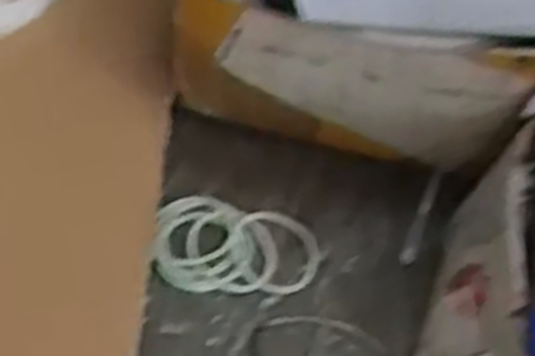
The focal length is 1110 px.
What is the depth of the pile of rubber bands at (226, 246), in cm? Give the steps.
Opposite edges: (152, 245), (322, 253)
True span ≈ 7.9 cm
Span in pixels = √((322 - 152)² + (253 - 245)²) = 170 px
Distance = focal length · true span / span in pixels = 1110 · 7.9 / 170 = 51.6 cm
